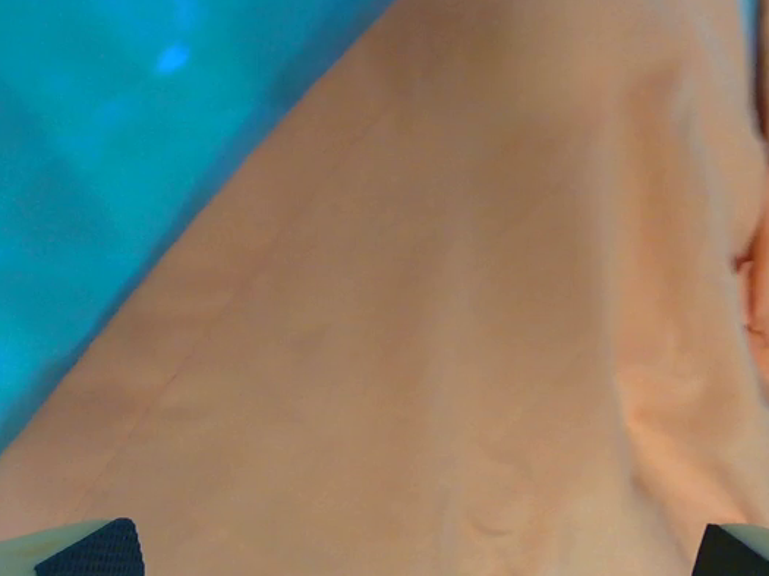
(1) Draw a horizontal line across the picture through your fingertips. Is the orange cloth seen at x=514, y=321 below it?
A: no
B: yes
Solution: A: no
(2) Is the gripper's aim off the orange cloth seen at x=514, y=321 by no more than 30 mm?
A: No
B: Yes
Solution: A: No
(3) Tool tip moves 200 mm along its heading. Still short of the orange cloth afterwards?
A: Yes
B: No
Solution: B: No
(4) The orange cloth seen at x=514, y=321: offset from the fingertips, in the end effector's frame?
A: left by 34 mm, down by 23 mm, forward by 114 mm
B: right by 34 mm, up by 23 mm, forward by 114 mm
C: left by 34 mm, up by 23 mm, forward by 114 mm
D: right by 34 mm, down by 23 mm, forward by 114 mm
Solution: D: right by 34 mm, down by 23 mm, forward by 114 mm
